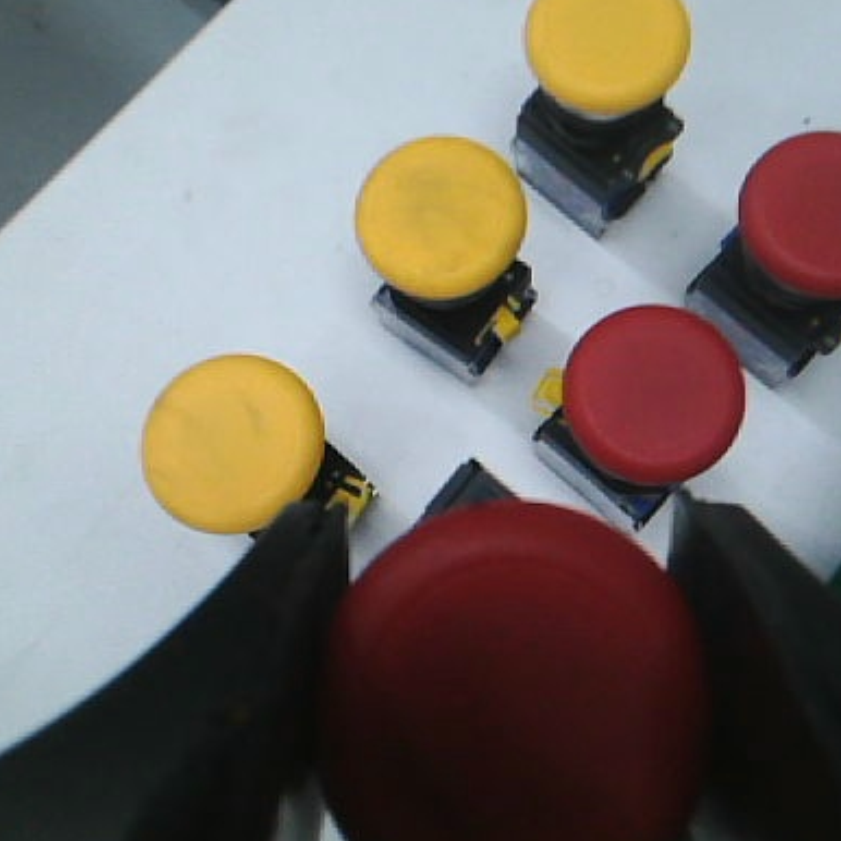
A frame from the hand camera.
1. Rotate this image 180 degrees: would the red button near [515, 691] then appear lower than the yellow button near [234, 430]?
no
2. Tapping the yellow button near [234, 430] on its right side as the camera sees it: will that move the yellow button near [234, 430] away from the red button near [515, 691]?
yes
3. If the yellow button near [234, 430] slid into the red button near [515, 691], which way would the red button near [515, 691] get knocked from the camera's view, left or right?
right
